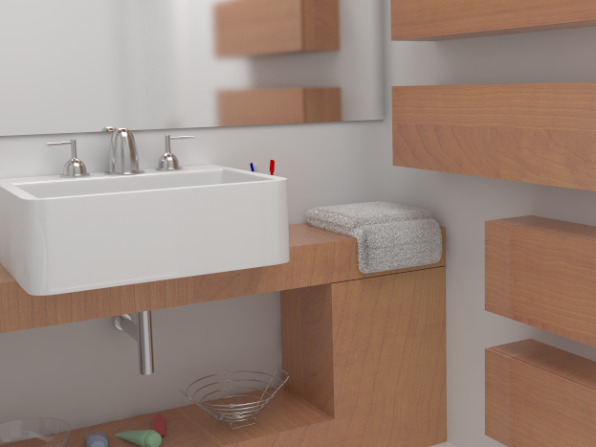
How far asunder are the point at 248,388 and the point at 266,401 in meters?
0.10

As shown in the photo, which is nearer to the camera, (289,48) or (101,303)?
(101,303)

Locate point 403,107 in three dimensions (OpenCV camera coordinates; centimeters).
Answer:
(32, -35, 253)

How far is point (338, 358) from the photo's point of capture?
255 cm

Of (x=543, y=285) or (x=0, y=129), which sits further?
(x=0, y=129)

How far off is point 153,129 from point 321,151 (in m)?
0.58

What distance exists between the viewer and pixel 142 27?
8.22 ft

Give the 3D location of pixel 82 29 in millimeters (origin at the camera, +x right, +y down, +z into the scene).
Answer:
(-610, -552, 2429)

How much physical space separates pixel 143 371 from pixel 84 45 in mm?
934

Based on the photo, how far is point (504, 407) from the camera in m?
2.24

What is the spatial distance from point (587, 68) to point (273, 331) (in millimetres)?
1343

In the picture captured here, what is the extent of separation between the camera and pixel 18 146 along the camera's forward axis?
240 centimetres

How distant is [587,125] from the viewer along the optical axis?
6.15ft

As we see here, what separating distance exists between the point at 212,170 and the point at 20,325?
0.71 m

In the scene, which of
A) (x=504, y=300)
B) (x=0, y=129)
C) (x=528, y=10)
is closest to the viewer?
(x=528, y=10)

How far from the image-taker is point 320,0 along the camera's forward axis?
2754mm

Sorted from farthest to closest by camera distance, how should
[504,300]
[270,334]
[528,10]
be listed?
[270,334], [504,300], [528,10]

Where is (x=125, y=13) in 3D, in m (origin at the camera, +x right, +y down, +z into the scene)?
(-0.50, -0.61, 2.48)

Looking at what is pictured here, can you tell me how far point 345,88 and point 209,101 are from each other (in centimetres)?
49

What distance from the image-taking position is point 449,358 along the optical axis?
272 centimetres

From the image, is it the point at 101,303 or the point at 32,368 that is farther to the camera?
the point at 32,368

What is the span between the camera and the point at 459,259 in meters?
2.62

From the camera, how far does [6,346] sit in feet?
8.08
